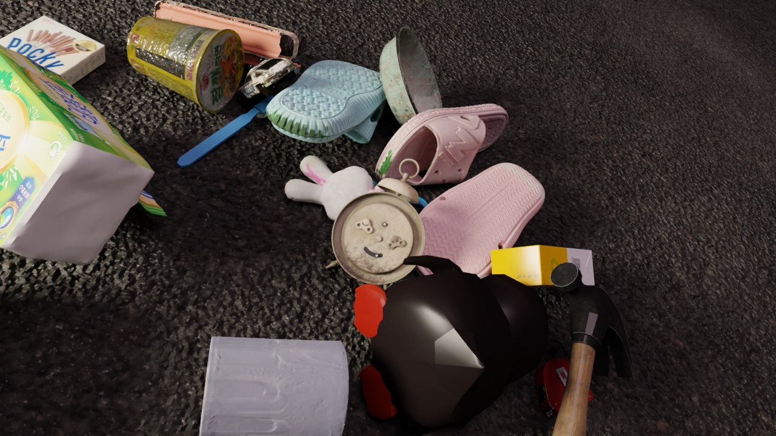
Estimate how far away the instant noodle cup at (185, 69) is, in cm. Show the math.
Edge pixels: (134, 23), (239, 84)
True size ≈ 14.4 cm
Apparent size = √((239 - 134)² + (84 - 23)²) = 121 px
Focal length ≈ 560 px
Depth = focal length · true size / apparent size = 560 · 14.4 / 121 = 66.6 cm
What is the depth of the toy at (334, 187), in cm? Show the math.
Edge pixels: (303, 158), (371, 191)
True size ≈ 8.6 cm
Apparent size = √((371 - 303)² + (191 - 158)²) = 76 px
Depth = focal length · true size / apparent size = 560 · 8.6 / 76 = 63.4 cm
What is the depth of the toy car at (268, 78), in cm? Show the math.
Edge pixels: (286, 58), (247, 98)
True size ≈ 6.8 cm
Apparent size = √((286 - 247)² + (98 - 58)²) = 56 px
Depth = focal length · true size / apparent size = 560 · 6.8 / 56 = 68.0 cm
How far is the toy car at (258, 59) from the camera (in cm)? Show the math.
Edge pixels: (244, 62), (306, 66)
True size ≈ 8.3 cm
Apparent size = √((306 - 244)² + (66 - 62)²) = 62 px
Depth = focal length · true size / apparent size = 560 · 8.3 / 62 = 75.0 cm
